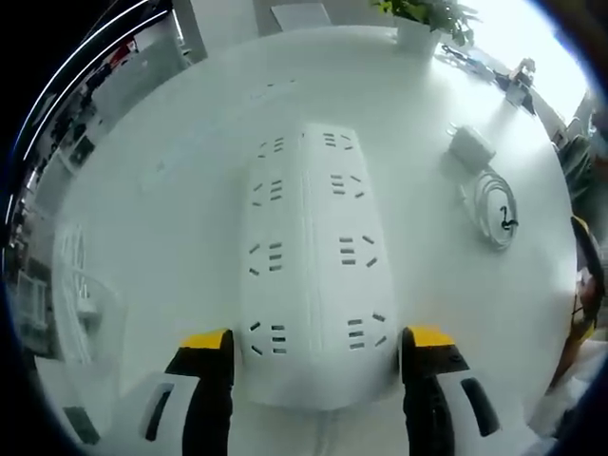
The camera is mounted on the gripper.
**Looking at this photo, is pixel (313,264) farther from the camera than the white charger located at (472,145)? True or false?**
false

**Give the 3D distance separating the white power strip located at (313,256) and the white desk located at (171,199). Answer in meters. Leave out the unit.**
0.166

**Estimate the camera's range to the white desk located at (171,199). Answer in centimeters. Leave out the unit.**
16.7

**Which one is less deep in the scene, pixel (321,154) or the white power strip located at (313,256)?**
white power strip located at (313,256)

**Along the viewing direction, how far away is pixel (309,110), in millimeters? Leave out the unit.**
205

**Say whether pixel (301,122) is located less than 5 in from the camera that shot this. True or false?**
false

